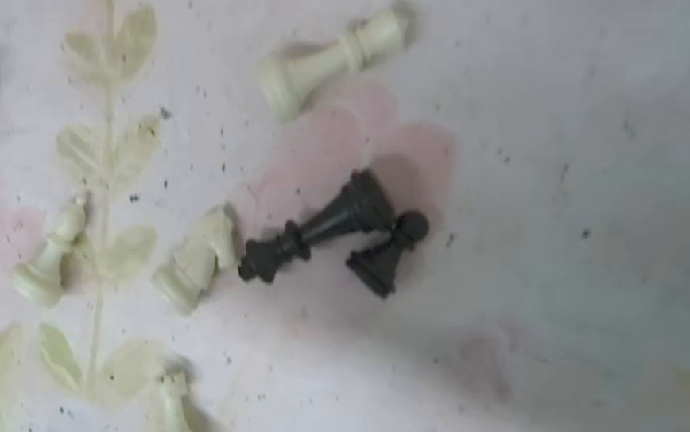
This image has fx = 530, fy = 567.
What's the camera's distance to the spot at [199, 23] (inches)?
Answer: Approximately 6.6 inches.
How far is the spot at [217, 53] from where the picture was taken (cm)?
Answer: 16.7 centimeters.
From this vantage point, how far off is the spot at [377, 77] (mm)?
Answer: Roughly 165 millimeters from the viewpoint.
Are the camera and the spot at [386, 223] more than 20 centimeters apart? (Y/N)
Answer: N
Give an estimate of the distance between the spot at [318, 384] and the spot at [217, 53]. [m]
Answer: I'd say 0.103 meters.
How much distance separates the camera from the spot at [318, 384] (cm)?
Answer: That's 17.2 centimeters.
